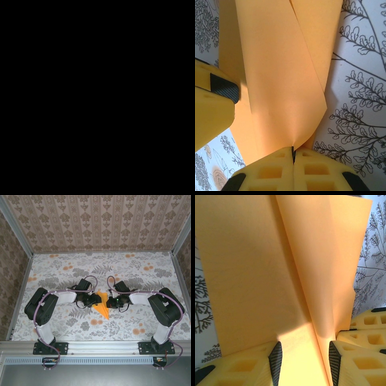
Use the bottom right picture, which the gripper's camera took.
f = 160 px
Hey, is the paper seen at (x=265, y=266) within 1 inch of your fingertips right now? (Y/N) N.
